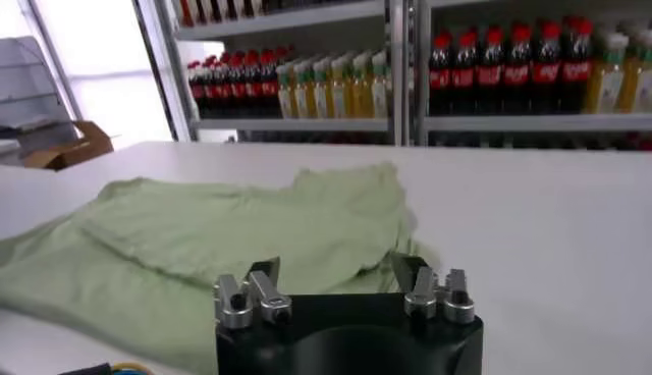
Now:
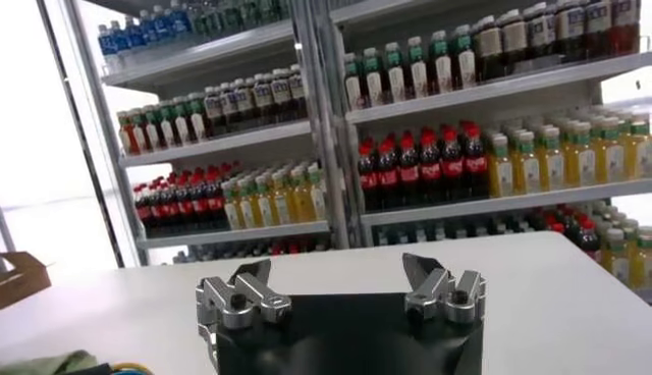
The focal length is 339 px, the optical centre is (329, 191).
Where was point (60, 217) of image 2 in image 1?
[119, 91]
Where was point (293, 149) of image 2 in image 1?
[360, 34]
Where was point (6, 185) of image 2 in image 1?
[69, 54]
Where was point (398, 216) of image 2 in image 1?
[466, 123]
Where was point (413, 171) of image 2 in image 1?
[494, 73]
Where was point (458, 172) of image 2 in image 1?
[551, 79]
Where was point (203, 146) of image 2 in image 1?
[259, 22]
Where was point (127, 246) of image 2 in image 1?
[180, 123]
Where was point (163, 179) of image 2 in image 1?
[216, 59]
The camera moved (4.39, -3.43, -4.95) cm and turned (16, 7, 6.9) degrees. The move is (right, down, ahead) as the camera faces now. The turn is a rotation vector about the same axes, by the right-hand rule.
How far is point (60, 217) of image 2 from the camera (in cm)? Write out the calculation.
In image 1: (119, 91)
Lens distortion: small
Without the rotation = (119, 91) rotated by (-16, -7, -6.9) degrees = (60, 213)
Shift in y = 213 - 217 = -4 px, too small to triangulate
Depth: about 247.8 cm
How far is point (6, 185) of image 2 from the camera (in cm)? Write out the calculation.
In image 1: (69, 54)
Lens distortion: small
Without the rotation = (69, 54) rotated by (-16, -7, -6.9) degrees = (5, 182)
Shift in y = 182 - 185 = -3 px, too small to triangulate
Depth: about 252.7 cm
